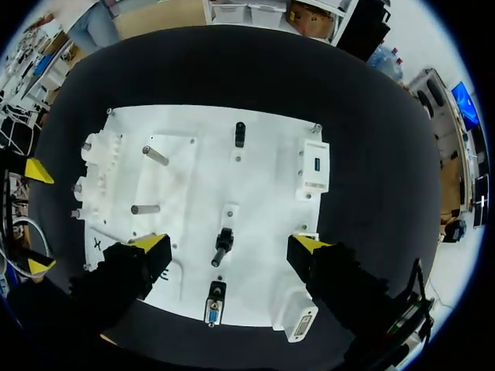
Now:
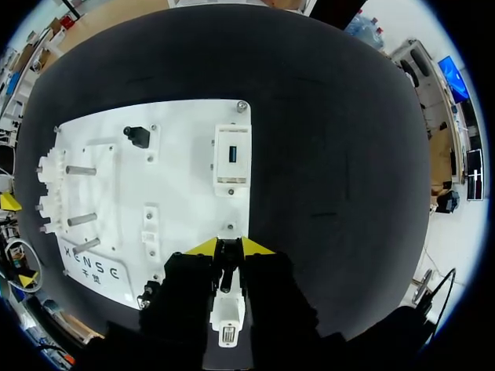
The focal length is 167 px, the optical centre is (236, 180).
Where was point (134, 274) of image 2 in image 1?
[190, 276]
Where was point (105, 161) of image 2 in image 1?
[183, 153]
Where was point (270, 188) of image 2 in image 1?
[332, 197]
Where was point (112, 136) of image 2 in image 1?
[191, 130]
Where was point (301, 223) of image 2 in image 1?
[351, 228]
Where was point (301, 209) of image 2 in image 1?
[352, 216]
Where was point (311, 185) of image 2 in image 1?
[360, 197]
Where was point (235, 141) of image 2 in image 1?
[319, 154]
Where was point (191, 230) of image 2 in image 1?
[269, 228]
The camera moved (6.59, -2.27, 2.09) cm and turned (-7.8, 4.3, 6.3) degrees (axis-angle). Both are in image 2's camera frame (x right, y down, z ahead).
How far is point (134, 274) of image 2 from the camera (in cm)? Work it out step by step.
In image 1: (190, 276)
Lens distortion: too large to triangulate
Depth ≈ 13.9 cm
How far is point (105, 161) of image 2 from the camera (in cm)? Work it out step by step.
In image 1: (183, 153)
Lens distortion: too large to triangulate
Depth ≈ 13.6 cm
